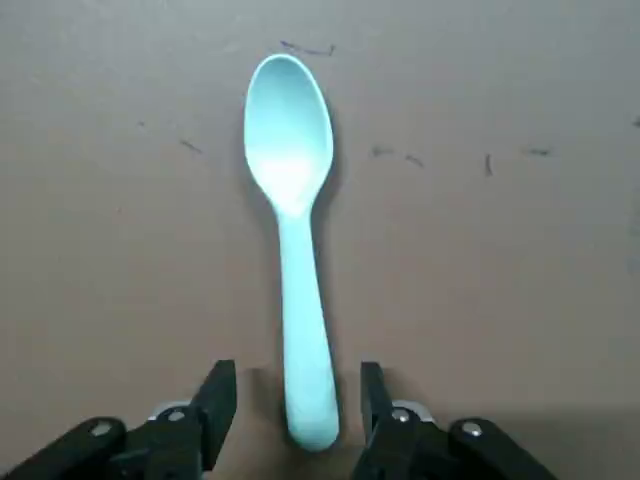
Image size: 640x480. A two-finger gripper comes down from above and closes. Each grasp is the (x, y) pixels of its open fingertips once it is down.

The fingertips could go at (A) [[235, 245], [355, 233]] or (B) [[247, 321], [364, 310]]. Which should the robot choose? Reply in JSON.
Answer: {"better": "B", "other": "off_balance"}

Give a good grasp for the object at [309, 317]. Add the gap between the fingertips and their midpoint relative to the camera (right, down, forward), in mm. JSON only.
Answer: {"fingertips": [[260, 350], [360, 349]], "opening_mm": 41, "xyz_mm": [-5, 44, 157]}

